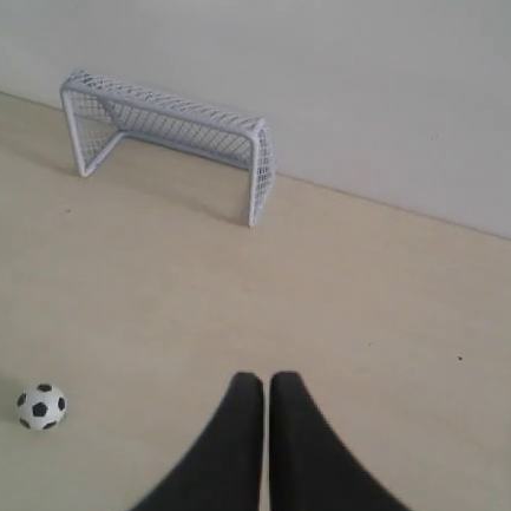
gripper lateral delta to the ball located at (41, 405): 6.7 inches left
the goal located at (230, 131) camera range: 20.5 inches
the goal located at (230, 131) lateral position vs fingertips: 1.3 inches left
TCP to the ball located at (41, 405) along tool axis: 10.8 inches
